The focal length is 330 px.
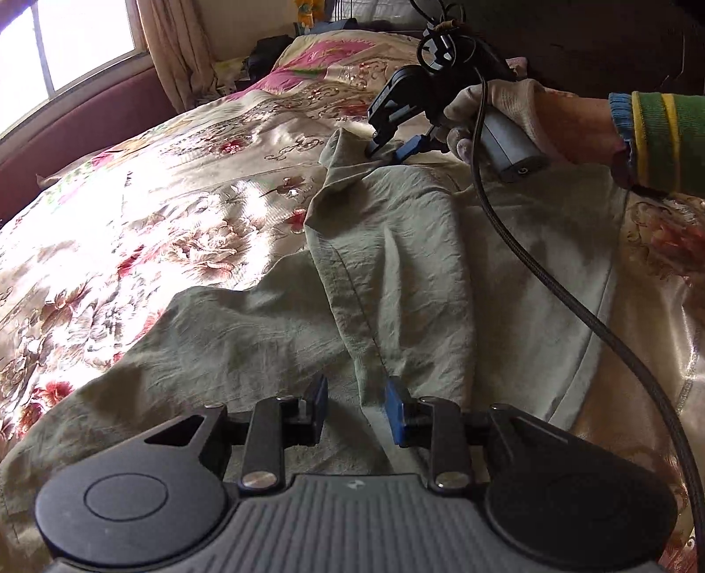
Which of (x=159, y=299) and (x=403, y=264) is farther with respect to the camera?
(x=159, y=299)

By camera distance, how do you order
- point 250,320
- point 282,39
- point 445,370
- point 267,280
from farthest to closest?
point 282,39
point 267,280
point 250,320
point 445,370

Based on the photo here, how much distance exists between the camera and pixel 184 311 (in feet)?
0.637

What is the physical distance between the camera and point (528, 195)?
11.39 inches

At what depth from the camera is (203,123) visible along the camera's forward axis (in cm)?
64.9

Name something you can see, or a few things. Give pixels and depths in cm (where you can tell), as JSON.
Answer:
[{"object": "black cable", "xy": [573, 300]}, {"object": "bed", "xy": [132, 221], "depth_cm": 34.8}, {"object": "window", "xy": [66, 53]}, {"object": "green pants", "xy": [397, 265], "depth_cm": 20.1}, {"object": "curtain", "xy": [176, 53], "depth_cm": 131.8}, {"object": "light glove", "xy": [523, 106], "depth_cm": 19.2}]

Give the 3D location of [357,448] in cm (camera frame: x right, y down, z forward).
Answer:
(0.1, 6.5, 14.2)

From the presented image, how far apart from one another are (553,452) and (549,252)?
215 millimetres

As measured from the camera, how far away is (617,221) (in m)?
0.263

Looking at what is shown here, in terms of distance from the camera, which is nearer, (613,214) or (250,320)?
(250,320)

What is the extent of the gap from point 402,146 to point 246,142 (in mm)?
309

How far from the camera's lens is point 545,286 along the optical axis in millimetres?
194

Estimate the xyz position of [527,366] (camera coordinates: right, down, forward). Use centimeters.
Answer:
(9.6, 3.3, 16.5)

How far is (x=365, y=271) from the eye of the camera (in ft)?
0.664

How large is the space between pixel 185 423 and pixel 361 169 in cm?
29.8

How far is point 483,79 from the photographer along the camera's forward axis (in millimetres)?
211

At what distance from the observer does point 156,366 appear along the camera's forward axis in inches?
6.52

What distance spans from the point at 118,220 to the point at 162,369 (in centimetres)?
32.7
